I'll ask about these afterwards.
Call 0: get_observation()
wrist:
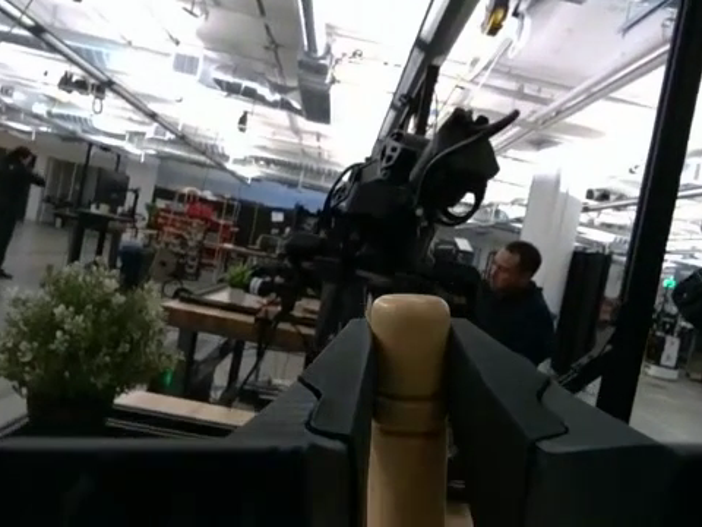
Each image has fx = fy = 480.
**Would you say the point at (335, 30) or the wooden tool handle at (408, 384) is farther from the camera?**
the point at (335, 30)

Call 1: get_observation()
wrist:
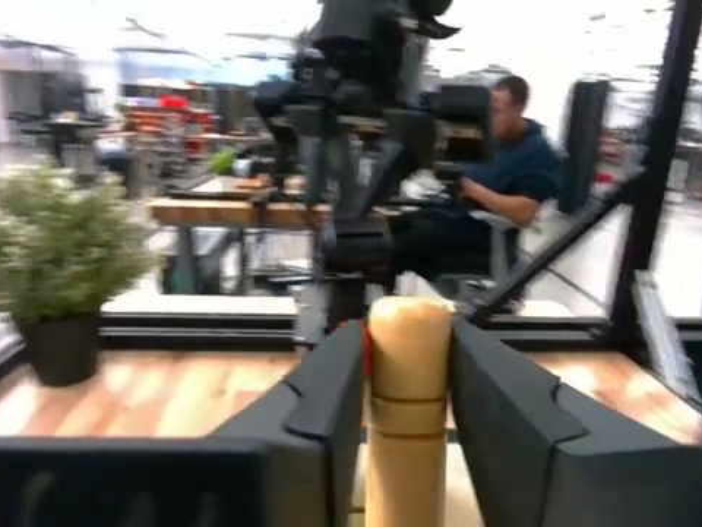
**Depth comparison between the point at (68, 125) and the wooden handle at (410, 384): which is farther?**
the point at (68, 125)

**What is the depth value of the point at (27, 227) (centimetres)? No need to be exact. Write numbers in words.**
forty-one centimetres

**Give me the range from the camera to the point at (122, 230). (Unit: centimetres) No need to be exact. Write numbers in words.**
forty-seven centimetres

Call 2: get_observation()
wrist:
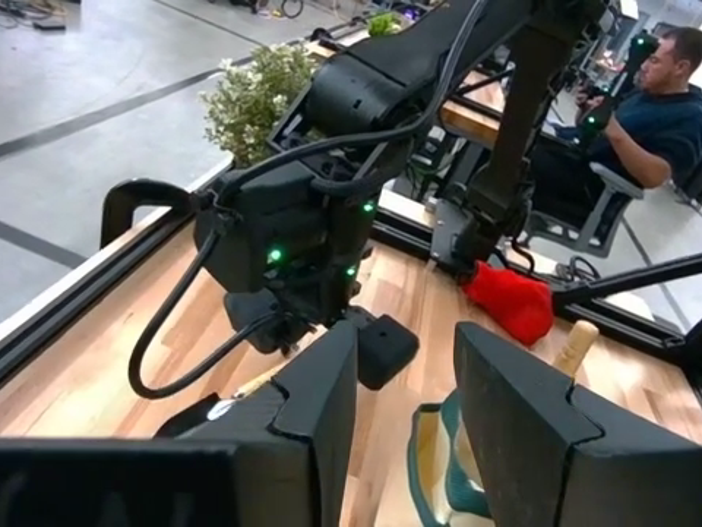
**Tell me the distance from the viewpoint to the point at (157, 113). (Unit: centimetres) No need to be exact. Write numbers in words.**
two hundred eighty-two centimetres

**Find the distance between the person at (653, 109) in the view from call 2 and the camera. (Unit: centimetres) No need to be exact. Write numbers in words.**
one hundred ninety centimetres

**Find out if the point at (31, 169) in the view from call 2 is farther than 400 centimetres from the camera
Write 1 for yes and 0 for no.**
0

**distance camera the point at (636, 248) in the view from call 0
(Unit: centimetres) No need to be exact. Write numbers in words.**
sixty-two centimetres

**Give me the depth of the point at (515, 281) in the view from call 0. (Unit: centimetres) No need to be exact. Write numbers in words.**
two hundred sixteen centimetres

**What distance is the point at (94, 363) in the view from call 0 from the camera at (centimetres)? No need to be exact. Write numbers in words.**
forty-seven centimetres

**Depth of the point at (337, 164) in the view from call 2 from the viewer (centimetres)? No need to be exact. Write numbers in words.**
thirty centimetres

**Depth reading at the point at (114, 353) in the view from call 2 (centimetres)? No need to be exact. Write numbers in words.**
forty-two centimetres

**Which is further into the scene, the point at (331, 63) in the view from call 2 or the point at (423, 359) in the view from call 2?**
the point at (423, 359) in the view from call 2

